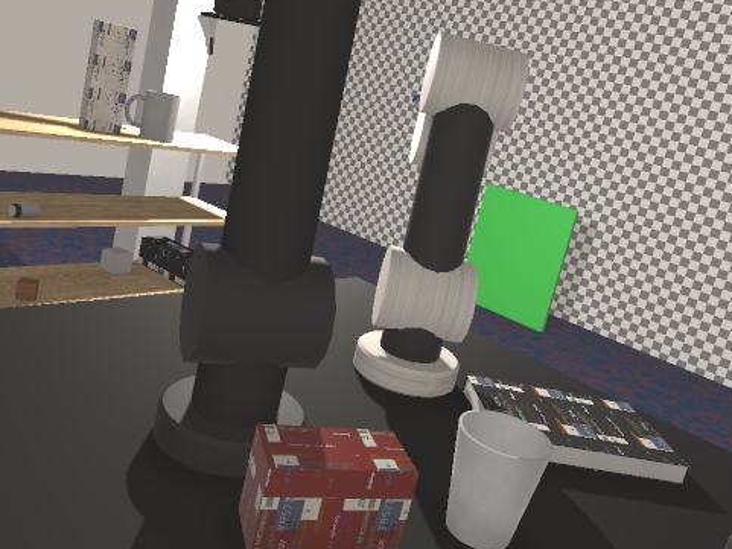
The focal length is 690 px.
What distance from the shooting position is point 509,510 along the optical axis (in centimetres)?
59.7

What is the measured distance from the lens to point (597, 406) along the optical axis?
930mm

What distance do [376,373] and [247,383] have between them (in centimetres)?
28.0

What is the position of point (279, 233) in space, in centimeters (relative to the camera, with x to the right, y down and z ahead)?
(-7.6, -3.6, 60.6)

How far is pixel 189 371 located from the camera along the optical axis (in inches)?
31.91

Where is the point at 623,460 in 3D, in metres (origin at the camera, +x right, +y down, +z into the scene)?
(0.297, 0.214, 0.806)

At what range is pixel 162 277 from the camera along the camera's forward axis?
67.20 inches

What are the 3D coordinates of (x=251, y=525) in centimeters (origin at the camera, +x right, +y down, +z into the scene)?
(-8.6, 18.9, 53.9)

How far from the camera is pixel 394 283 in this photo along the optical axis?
0.862m

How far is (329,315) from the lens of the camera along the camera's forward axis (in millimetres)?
632

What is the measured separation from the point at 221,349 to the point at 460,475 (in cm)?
23.4

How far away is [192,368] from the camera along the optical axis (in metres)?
0.820

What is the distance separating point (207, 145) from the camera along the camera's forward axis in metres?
1.626

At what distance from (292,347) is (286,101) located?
218 millimetres

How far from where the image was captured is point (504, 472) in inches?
22.89
